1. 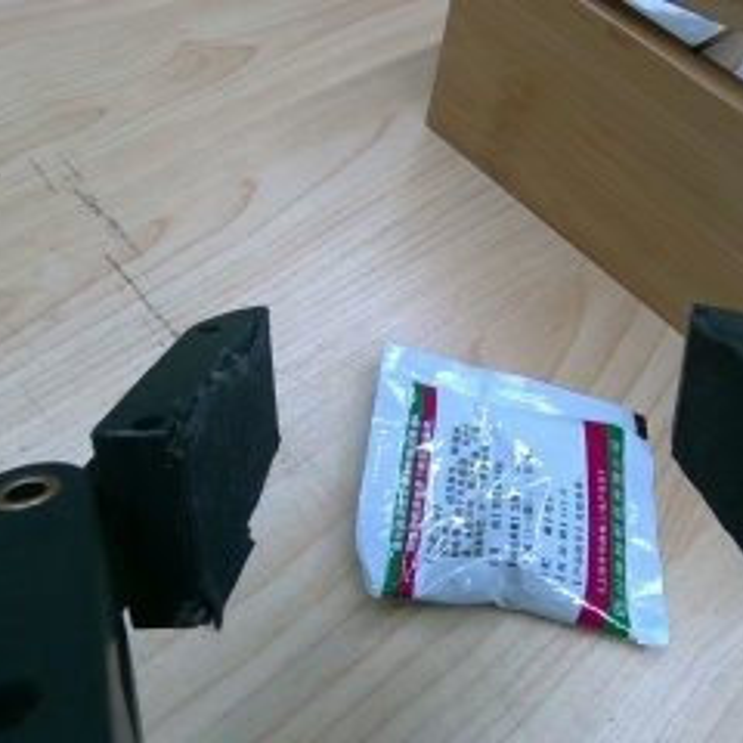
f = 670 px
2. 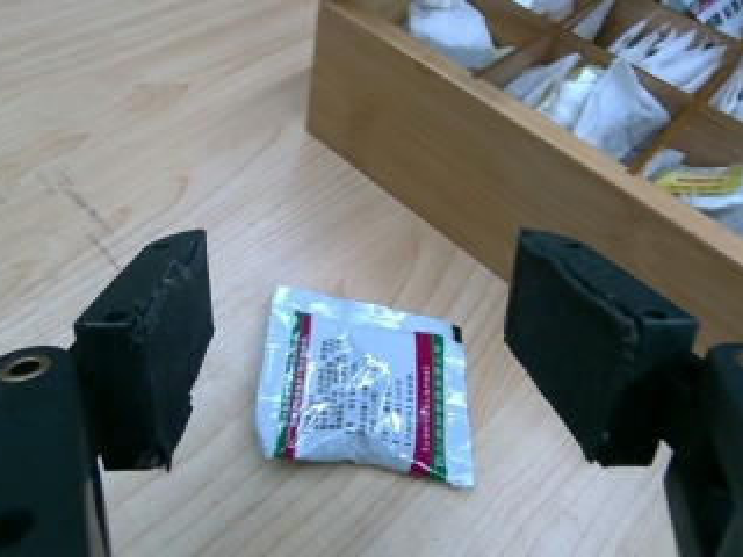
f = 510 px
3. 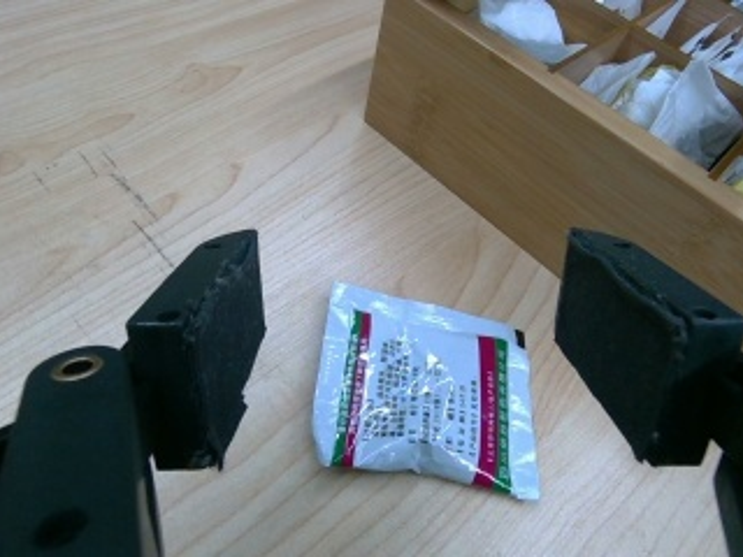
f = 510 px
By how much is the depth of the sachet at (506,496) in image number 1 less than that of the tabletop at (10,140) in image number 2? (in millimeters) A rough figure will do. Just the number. 83
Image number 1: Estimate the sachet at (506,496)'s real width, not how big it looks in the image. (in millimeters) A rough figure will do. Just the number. 80
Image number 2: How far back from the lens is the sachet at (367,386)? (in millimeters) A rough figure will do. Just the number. 190
